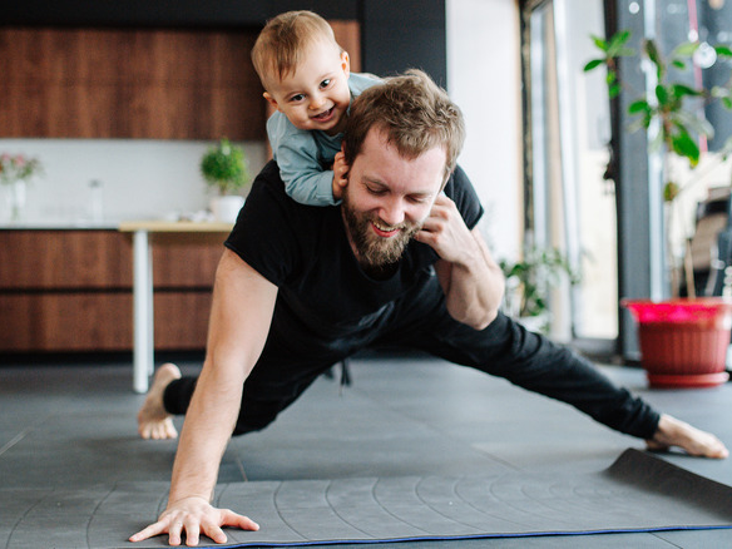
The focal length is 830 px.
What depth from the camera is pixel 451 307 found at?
192cm

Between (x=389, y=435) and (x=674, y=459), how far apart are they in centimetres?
88

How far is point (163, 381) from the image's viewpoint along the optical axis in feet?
8.55

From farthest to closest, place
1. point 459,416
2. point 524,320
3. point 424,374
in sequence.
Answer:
point 524,320 > point 424,374 > point 459,416

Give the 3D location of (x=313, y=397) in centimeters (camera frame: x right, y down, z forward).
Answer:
(-24, 56, 380)

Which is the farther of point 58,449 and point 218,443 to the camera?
point 58,449

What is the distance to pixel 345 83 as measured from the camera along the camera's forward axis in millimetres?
1660

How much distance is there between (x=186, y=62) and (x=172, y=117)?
1.49 ft

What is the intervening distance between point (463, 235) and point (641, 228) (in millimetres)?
3849

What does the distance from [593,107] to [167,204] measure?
11.4ft

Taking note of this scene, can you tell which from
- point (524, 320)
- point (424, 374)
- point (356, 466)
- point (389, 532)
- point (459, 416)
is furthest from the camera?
point (524, 320)

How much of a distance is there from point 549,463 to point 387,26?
490cm

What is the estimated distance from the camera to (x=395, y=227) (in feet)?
4.98

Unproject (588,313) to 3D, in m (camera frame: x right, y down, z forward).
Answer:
(1.67, 0.30, 6.25)

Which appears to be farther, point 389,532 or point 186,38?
point 186,38

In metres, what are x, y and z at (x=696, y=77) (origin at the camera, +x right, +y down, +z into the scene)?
(1.92, -1.15, 4.84)

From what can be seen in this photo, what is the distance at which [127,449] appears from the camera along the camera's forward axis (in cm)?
240

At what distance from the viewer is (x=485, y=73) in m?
6.91

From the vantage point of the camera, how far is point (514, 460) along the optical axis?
7.15ft

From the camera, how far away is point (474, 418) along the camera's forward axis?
3.03 metres

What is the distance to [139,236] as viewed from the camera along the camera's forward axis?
12.8 ft

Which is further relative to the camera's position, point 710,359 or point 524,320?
point 524,320

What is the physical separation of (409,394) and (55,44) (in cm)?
441
